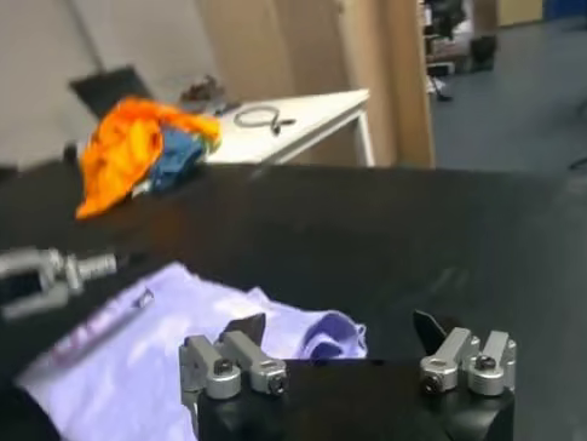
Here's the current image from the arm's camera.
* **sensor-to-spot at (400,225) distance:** 48.4 centimetres
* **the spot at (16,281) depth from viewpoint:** 30.1 centimetres
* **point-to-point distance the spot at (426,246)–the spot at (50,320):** 48.2 centimetres
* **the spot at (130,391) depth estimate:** 32.5 centimetres
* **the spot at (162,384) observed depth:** 32.4 centimetres
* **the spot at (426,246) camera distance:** 43.3 centimetres
